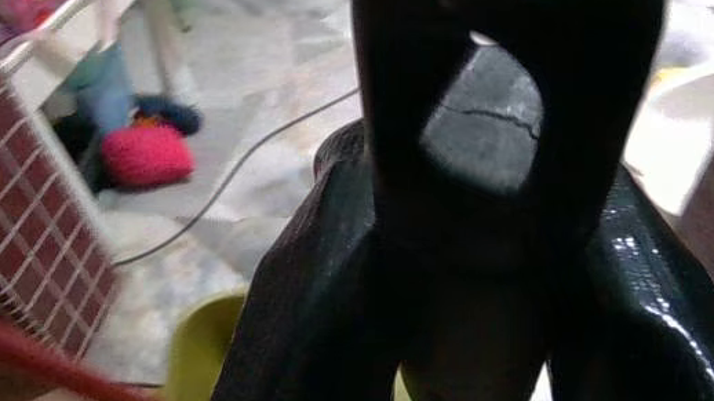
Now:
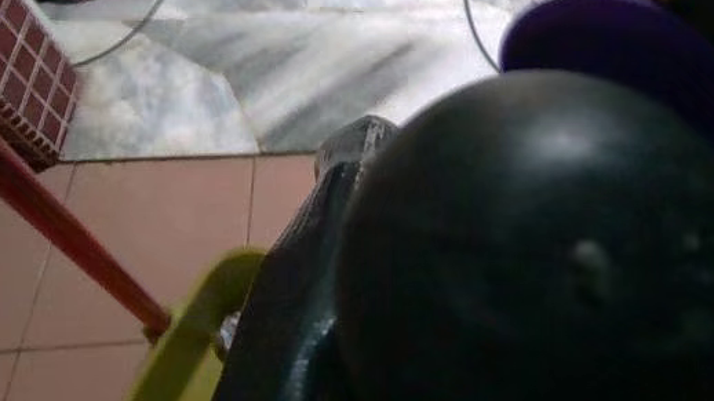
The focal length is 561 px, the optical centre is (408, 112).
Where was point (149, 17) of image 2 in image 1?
[201, 215]
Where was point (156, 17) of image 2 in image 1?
[208, 216]
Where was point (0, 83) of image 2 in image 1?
[33, 297]
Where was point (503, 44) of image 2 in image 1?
hidden
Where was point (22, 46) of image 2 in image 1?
[67, 253]
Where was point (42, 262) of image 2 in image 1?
out of view
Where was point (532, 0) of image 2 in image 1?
hidden
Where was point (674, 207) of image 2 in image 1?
on the gripper
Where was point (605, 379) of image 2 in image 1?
on the gripper
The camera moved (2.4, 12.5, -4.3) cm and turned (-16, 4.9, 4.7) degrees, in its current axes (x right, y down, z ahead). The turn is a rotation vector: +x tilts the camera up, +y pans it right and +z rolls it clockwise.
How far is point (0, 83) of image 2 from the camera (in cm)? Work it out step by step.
In image 1: (33, 297)
Lens distortion: small
With the camera's turn undone = (33, 297) rotated by (16, -4.9, -4.7) degrees = (-5, 172)
Shift in y = 172 - 83 = 89 px
Pixels from centre = 172 - 112 = 60 px
Depth = (focal length * move down - pixels from centre * move ahead) / shift = (561 * 12.5 - 60 * (-4.3)) / 89 = (7012.5 - (-258)) / 89 = 7270.5 / 89 = 81.7 cm
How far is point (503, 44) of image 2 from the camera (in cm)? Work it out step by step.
In image 1: hidden, so can't triangulate
Depth by eye: about 69.4 cm
